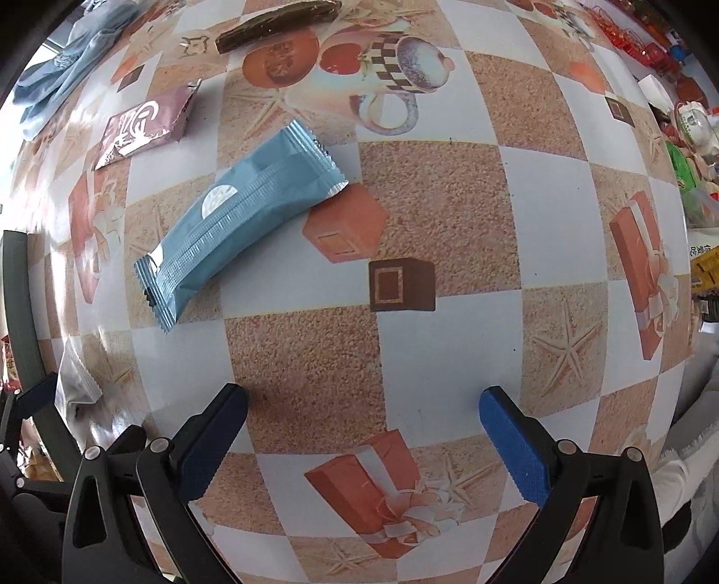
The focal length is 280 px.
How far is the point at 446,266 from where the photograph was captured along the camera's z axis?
0.361ft

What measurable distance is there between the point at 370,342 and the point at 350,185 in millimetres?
66

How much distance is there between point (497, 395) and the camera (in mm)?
108

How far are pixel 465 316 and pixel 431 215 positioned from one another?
45mm

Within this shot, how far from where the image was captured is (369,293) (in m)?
0.112

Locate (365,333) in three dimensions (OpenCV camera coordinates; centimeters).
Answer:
(0.3, 1.0, 11.4)

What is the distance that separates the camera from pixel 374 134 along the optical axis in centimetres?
10.3

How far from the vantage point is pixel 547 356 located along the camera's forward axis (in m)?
0.114

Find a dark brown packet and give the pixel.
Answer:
(278, 20)

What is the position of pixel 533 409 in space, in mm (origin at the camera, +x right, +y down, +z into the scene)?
(93, 53, 118)

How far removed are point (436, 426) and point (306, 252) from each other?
0.099m

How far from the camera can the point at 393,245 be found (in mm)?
109

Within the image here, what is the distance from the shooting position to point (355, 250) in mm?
110

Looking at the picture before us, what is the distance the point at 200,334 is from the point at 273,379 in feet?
0.138

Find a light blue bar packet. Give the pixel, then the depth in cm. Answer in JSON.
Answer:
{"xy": [242, 216], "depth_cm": 9.5}

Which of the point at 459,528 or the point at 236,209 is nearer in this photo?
the point at 236,209

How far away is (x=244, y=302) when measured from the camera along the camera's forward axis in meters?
0.114
